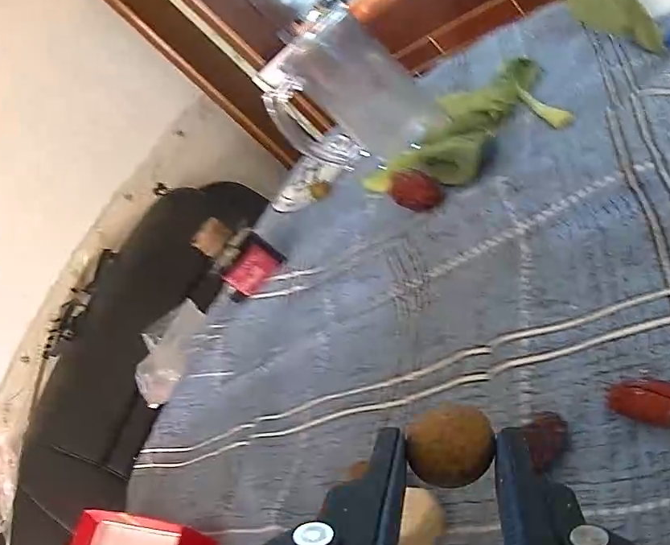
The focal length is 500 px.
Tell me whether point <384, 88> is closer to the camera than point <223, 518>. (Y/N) N
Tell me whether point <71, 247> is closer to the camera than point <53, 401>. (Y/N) N
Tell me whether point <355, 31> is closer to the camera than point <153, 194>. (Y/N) Y
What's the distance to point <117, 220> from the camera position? 1449 mm
